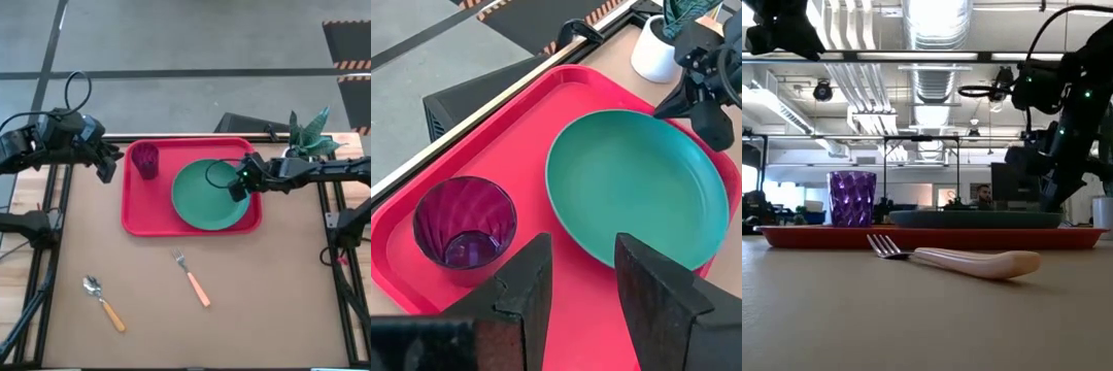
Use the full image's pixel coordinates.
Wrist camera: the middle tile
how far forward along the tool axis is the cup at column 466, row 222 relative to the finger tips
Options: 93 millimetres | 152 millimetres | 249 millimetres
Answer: 249 millimetres
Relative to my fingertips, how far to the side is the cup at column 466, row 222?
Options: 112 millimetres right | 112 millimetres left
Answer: 112 millimetres left
